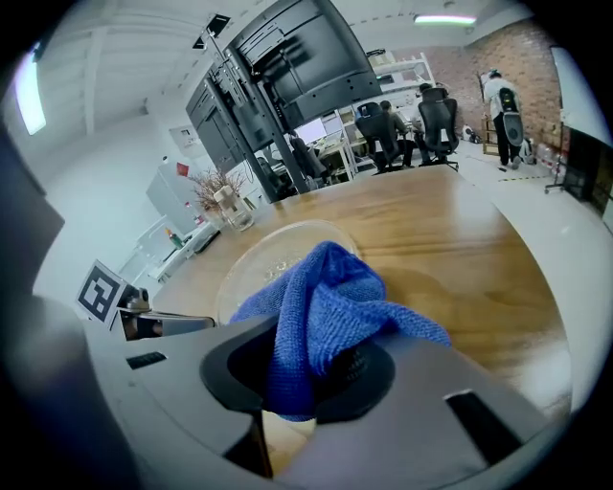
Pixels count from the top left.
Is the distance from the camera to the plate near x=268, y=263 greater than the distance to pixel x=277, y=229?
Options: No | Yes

No

